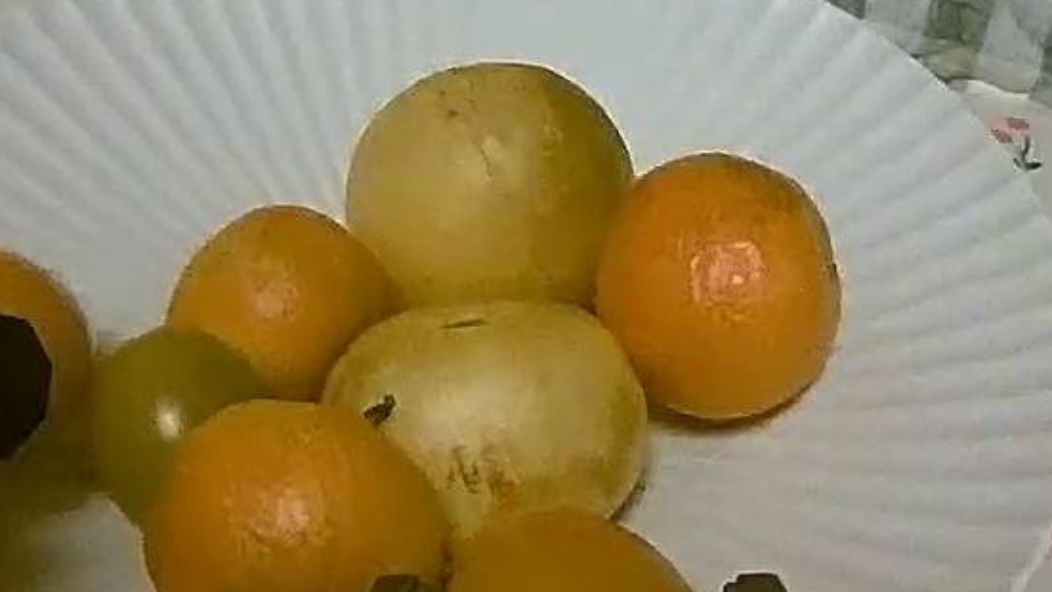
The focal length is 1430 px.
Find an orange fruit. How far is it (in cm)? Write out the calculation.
Location: (718, 279)
Edges: (649, 171), (794, 396)
Size in the image = √((794 − 649)² + (396 − 171)²) = 268 px
Physical size ≈ 4.3 cm
Distance = focal length × physical size ÷ size in the image = 1430 × 4.3 ÷ 268 = 22.9 cm
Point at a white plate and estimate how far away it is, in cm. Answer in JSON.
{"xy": [199, 81], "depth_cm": 27.7}
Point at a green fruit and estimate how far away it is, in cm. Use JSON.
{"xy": [146, 400], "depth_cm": 20.3}
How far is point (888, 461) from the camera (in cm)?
22.2
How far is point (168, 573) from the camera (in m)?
0.18
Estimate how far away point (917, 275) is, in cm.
25.0
